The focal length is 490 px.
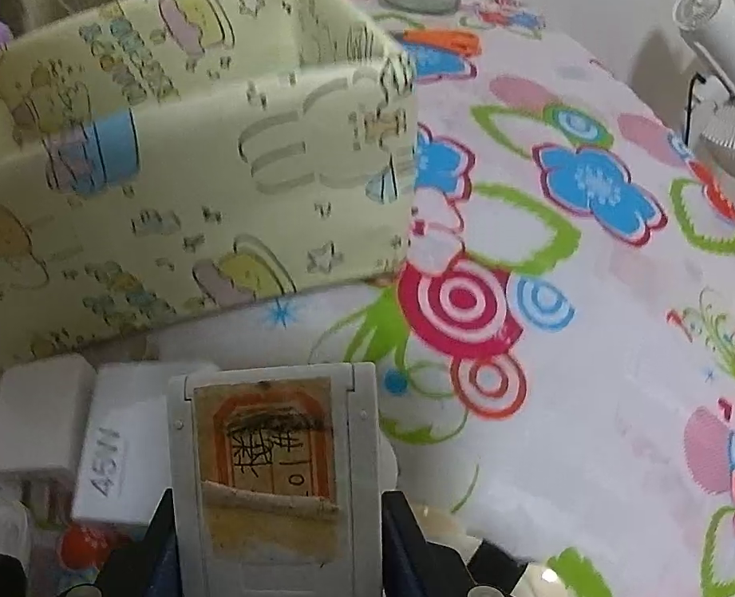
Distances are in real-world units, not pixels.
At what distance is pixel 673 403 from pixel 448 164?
6.40 inches

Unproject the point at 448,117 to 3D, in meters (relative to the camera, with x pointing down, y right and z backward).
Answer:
(-0.112, 0.052, -0.289)

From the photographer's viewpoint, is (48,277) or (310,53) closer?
(48,277)

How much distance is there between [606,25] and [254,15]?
60.8cm

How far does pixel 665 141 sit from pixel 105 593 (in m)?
0.395

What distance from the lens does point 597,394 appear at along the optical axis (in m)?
0.178

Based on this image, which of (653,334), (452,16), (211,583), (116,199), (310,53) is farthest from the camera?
(452,16)

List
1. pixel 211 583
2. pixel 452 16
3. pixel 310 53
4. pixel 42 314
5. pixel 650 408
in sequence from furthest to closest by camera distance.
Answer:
pixel 452 16 → pixel 310 53 → pixel 650 408 → pixel 42 314 → pixel 211 583

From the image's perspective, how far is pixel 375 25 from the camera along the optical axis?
6.03 inches

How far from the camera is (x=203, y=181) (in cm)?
13.8

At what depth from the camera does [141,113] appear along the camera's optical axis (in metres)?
0.117

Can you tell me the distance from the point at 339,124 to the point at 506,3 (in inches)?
17.62

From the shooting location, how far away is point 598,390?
0.589 ft

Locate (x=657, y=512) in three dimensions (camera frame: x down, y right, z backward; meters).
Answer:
(0.073, 0.114, -0.149)

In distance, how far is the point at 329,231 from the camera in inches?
6.81

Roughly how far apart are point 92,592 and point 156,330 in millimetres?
140

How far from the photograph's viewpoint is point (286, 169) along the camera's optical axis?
14.6cm

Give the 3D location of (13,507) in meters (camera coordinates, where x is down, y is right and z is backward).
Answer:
(0.060, -0.106, -0.110)

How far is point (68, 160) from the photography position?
4.48 inches

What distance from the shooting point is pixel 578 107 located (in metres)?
0.314

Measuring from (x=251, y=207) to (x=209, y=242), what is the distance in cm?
1.9

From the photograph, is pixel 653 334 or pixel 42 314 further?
pixel 653 334

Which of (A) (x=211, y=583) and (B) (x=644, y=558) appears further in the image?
(B) (x=644, y=558)
